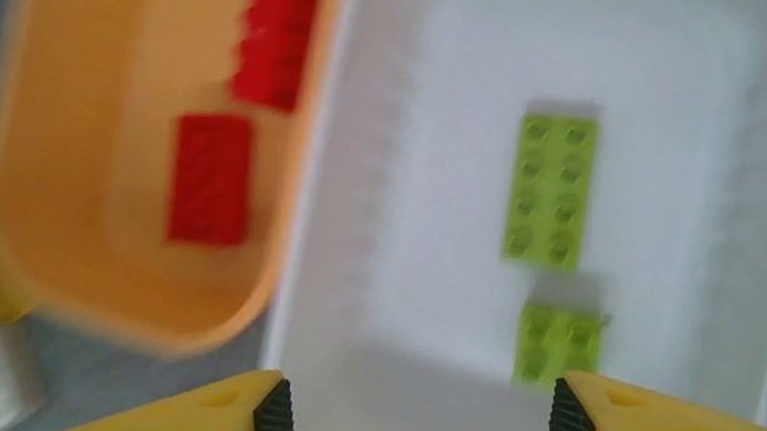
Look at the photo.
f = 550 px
Q: Were the lime green lego at column 555, row 154 moved across to the gripper's other side, would it appear left of the gripper in the image?
A: yes
Q: To close up the packing gap between the gripper and the lime green lego at column 555, row 154, which direction should the lime green lego at column 555, row 154 be pushed, as seen from the camera, left or right?
A: left
